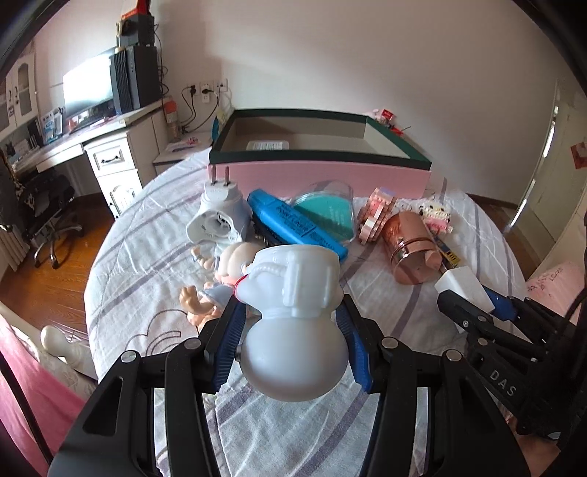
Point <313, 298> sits 83 mm from the camera.
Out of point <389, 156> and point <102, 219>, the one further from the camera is point <102, 219>.
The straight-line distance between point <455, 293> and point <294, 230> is 134 mm.
